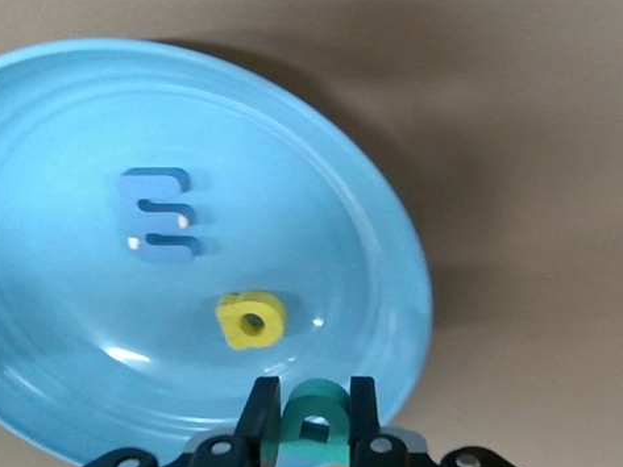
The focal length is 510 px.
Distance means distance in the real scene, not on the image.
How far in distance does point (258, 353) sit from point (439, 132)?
0.387ft

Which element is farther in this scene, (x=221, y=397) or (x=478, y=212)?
(x=221, y=397)

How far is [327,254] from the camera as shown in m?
0.192

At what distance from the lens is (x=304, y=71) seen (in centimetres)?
16.9

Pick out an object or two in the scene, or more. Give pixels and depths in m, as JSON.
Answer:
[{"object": "blue plate", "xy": [52, 353], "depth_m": 0.227}]

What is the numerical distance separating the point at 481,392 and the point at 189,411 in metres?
0.133

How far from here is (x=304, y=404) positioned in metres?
0.152

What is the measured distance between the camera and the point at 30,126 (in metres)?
0.177

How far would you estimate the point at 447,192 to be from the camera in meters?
0.184

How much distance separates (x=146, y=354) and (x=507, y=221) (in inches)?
6.32

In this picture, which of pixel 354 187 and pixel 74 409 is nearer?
pixel 354 187

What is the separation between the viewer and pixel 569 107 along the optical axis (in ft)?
0.543

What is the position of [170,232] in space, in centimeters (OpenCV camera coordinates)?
(-5.3, -0.1, 19.6)

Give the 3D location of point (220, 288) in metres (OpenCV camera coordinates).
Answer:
(-0.036, 0.022, 0.207)

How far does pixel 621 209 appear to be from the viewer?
181 millimetres

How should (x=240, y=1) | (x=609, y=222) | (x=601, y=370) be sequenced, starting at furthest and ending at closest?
1. (x=601, y=370)
2. (x=609, y=222)
3. (x=240, y=1)

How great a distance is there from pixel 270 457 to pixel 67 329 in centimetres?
12.0

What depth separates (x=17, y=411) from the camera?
228mm
